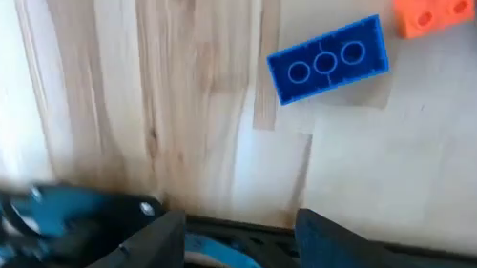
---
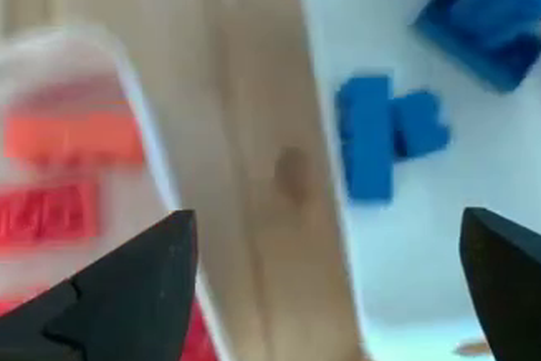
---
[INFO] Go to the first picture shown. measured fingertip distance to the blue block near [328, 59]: 13.1 cm
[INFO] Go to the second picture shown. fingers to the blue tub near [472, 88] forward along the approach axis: 19.1 cm
